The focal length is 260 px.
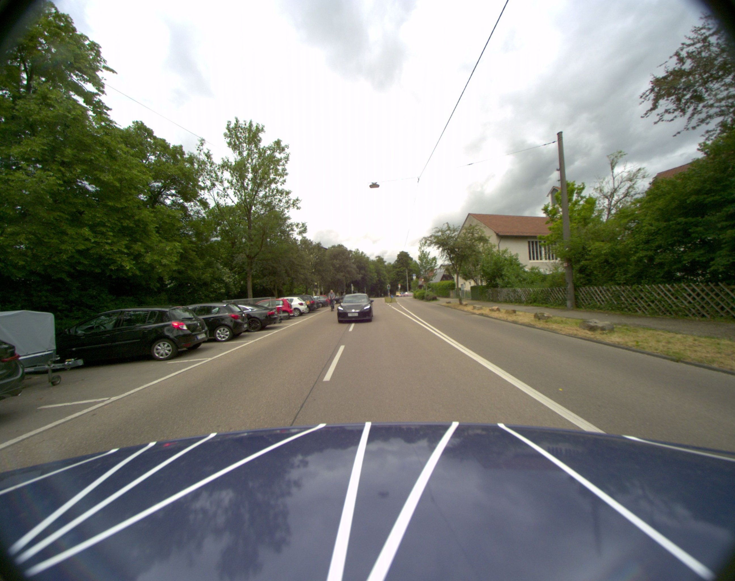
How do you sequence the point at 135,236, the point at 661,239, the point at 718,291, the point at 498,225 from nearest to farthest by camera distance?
the point at 718,291 → the point at 661,239 → the point at 135,236 → the point at 498,225

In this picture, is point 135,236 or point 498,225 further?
point 498,225

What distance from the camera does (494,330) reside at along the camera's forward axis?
10101mm

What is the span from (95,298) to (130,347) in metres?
12.2

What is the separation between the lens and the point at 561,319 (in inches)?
439

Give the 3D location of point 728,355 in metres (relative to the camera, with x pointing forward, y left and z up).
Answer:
(5.13, -7.15, -1.22)

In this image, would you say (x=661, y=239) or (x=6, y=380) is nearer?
(x=6, y=380)

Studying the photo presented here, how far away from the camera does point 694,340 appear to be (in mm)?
6403

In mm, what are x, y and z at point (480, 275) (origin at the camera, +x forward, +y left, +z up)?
(23856, -10299, 1658)

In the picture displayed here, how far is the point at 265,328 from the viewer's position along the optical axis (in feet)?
39.3

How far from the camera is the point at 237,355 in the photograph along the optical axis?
302 inches

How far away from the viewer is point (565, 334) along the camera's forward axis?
8.22 metres

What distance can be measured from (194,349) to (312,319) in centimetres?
1043

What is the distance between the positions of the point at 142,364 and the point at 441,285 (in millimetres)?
40137

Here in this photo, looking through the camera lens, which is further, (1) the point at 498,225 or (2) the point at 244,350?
(1) the point at 498,225

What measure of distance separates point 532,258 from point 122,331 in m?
50.4

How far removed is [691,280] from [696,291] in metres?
1.64

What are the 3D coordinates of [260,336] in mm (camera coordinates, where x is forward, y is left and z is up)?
(11259, 4740, -1867)

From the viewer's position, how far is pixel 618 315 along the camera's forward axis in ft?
35.1

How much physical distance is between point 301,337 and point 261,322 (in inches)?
114

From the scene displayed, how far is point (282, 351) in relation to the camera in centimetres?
783

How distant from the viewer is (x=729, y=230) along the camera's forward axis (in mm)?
7539

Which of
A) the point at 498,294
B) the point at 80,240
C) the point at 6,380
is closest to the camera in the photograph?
the point at 6,380
